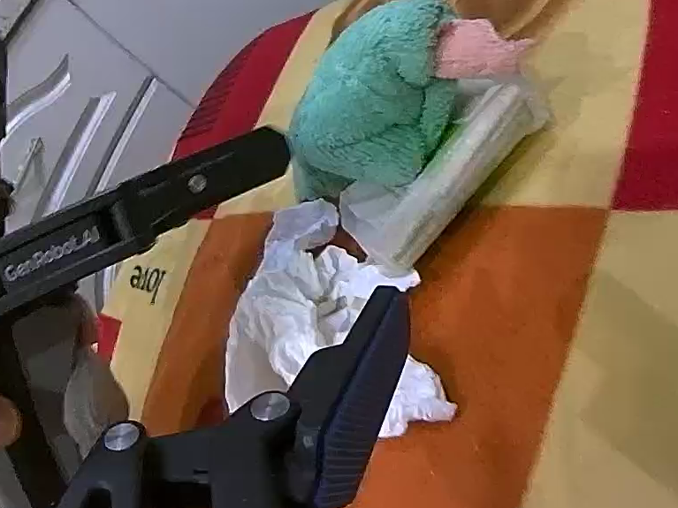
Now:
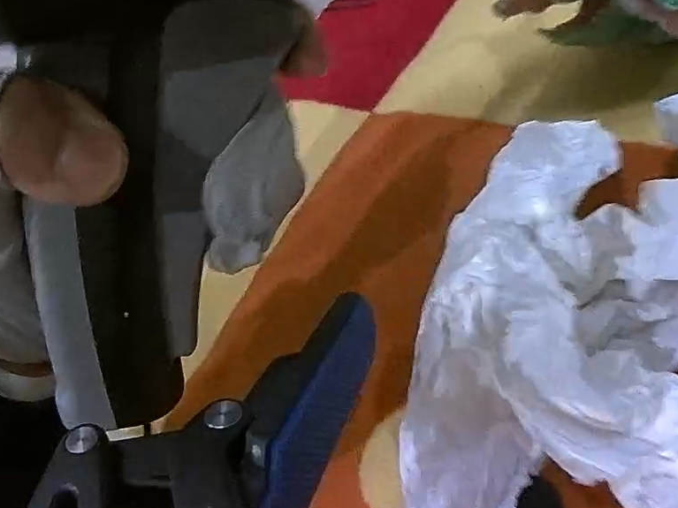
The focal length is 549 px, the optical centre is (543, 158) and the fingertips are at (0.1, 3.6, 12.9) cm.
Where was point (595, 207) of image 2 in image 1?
[323, 248]
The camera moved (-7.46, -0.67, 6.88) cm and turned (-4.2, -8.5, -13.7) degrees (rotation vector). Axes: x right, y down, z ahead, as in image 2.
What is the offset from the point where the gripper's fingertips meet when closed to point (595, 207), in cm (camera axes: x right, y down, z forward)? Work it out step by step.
In image 1: (323, 248)
Lens distortion: too large to triangulate
Estimated depth ≈ 15.3 cm
Right of the camera = (x − centre x) × depth / focal length = (595 − 543) × 15.3 / 549 = 1.4 cm
Down from the camera = (y − centre y) × depth / focal length = (207 − 158) × 15.3 / 549 = 1.4 cm
From the fingertips = (right, down, depth) − fingertips = (1.4, 1.4, 15.3) − (0.1, 3.6, 12.9) = (1.3, -2.2, 2.4) cm
Between the fingers? no
